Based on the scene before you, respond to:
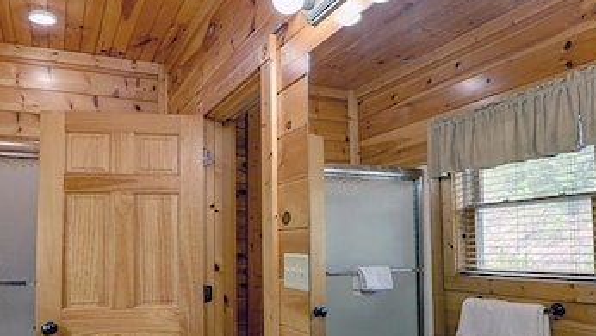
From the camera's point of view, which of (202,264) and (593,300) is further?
(202,264)

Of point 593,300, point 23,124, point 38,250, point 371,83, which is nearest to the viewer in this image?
point 593,300

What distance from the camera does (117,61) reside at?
318cm

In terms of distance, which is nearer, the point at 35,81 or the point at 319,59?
the point at 319,59

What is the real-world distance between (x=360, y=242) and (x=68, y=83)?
8.04 feet

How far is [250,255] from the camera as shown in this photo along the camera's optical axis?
310 cm

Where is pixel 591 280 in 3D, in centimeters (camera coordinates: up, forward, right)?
(-17, 77, 43)

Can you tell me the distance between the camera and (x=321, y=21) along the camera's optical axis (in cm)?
146

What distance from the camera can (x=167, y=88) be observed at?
3.23 meters

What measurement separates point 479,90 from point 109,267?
1.93 metres

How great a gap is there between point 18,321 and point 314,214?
1800 millimetres

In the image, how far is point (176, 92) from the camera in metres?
3.04

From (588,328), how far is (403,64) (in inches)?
26.6

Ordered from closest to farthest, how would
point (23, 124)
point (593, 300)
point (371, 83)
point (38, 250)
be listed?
point (593, 300), point (371, 83), point (38, 250), point (23, 124)

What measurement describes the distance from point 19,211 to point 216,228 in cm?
99

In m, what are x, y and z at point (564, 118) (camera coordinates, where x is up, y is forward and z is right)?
(0.07, 0.83, 0.41)

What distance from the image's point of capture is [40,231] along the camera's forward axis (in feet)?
7.36

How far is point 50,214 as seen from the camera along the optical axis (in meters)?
2.26

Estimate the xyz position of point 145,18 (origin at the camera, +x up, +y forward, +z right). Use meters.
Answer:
(0.77, 2.65, -0.80)

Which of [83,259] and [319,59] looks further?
[83,259]

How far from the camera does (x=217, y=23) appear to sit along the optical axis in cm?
239

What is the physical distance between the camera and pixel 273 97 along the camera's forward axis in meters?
1.72

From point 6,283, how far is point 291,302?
5.23ft
